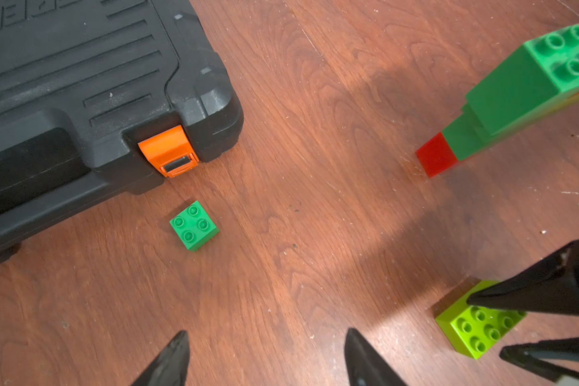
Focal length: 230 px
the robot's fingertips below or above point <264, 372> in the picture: above
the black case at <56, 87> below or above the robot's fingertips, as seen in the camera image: above
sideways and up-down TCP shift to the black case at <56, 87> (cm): 16.6 left / 8.7 up
